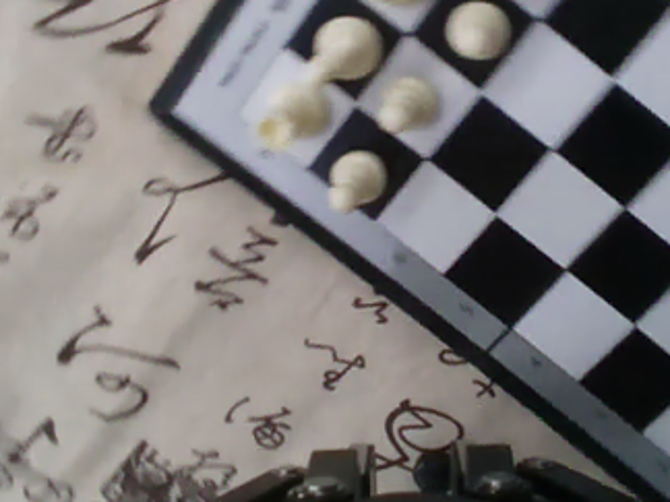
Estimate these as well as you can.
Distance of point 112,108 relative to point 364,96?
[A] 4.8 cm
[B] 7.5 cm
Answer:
B
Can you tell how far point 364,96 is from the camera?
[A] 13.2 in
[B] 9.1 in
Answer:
B
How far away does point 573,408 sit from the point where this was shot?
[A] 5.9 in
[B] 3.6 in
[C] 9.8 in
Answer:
C
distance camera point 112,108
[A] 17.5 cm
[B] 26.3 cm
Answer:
B
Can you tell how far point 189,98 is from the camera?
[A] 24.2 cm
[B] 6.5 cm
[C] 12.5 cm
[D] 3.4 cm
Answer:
A
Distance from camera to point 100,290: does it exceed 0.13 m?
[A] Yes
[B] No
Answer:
A
